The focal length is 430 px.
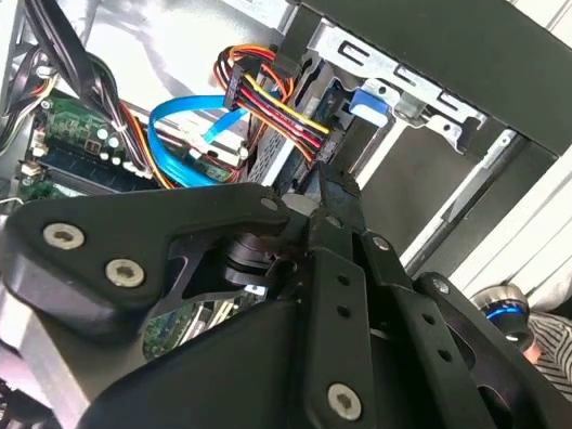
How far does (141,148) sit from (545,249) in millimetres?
409

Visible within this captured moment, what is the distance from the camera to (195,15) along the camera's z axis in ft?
1.003

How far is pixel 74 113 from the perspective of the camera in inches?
12.78

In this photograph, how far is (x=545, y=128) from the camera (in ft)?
0.575

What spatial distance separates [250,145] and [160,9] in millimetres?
121

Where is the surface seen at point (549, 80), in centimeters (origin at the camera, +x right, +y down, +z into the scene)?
(10.4, -5.3, 16.4)

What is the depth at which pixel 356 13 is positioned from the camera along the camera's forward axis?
14.9 centimetres

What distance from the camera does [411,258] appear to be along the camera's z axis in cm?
21.9

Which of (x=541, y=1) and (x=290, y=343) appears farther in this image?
(x=541, y=1)

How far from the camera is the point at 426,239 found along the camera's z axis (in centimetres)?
21.3

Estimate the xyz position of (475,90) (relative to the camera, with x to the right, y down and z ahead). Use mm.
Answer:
(74, -49, 166)

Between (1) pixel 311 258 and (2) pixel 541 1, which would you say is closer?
(1) pixel 311 258

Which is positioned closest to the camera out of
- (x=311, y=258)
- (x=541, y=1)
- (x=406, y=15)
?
(x=311, y=258)

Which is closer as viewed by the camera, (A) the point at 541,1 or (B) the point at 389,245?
(B) the point at 389,245

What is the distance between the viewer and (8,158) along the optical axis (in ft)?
1.153

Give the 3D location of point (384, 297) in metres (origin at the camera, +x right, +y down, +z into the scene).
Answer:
(0.024, 0.020, 0.104)

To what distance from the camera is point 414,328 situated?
0.288ft

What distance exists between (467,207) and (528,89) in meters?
0.058

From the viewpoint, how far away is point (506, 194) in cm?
19.2

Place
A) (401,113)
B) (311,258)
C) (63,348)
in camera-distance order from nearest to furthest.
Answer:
(63,348)
(311,258)
(401,113)

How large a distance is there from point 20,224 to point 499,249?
456 millimetres

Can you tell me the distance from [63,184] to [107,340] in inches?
12.62
